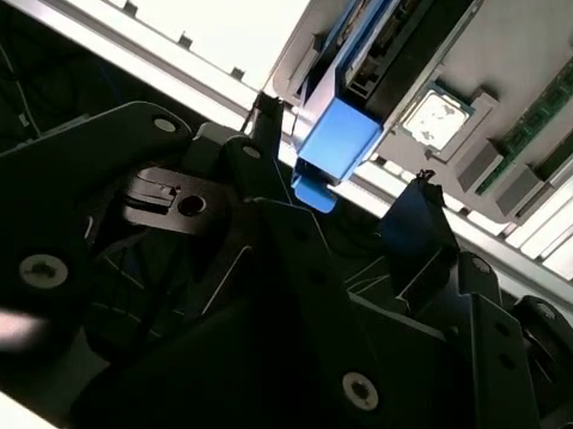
Tell which is farther away: the disk at (427, 0) or point (367, 292). Answer in JSON.
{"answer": "point (367, 292)"}
Point (109, 295) is how far from the disk at (427, 0)? Report lengths in mm. Answer in JSON.
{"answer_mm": 1503}
What's the as-the-crow-flies distance from point (555, 397) to point (367, 292)? Report lengths in mm. Answer in JSON.
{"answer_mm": 1385}
So how far away from us is point (341, 145) in this picture? Report lengths in mm. Answer in JSON.
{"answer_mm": 169}
